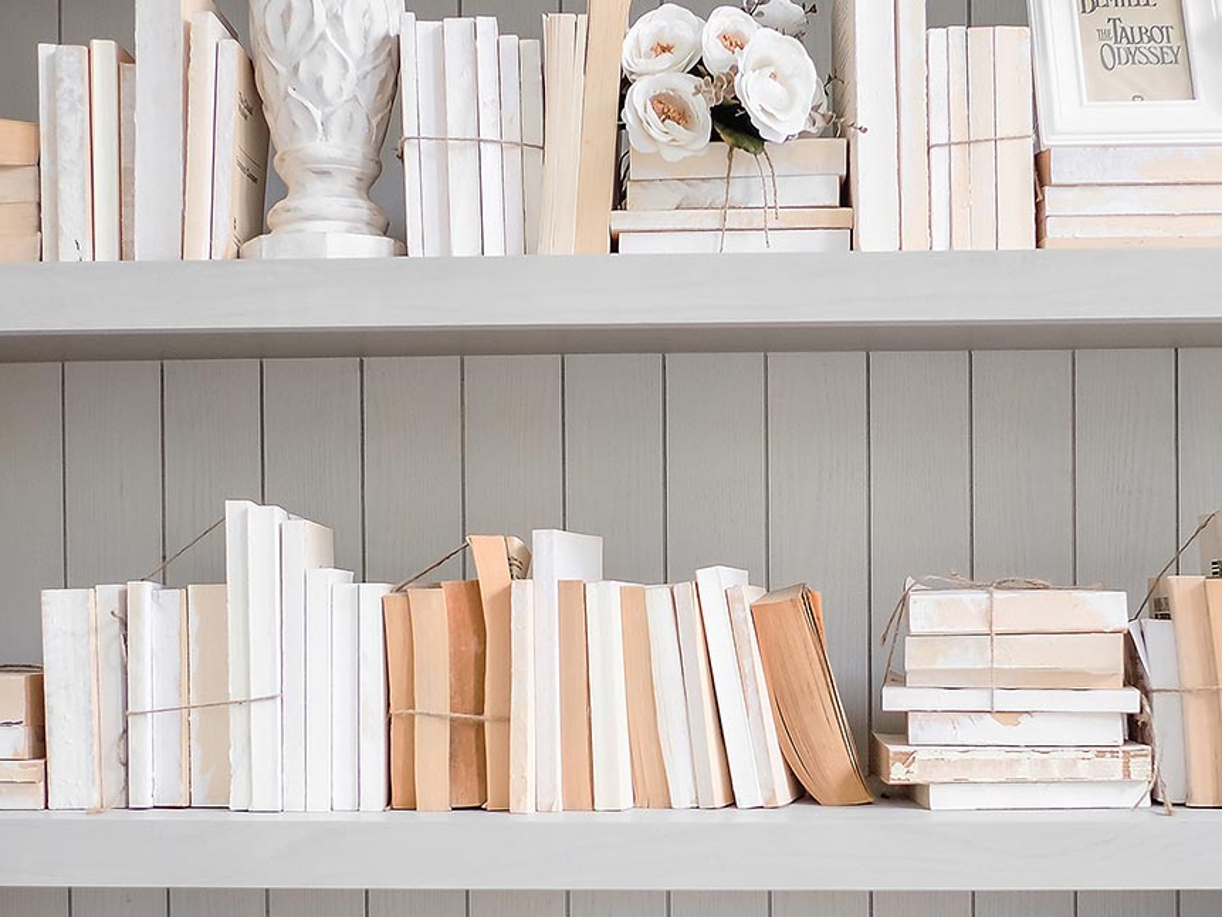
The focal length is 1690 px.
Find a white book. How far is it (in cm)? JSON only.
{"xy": [293, 652], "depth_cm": 150.1}
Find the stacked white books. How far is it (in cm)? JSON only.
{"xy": [1014, 700], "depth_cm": 150.0}
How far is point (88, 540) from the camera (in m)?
1.781
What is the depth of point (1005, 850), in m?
1.439
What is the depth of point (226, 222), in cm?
151.2
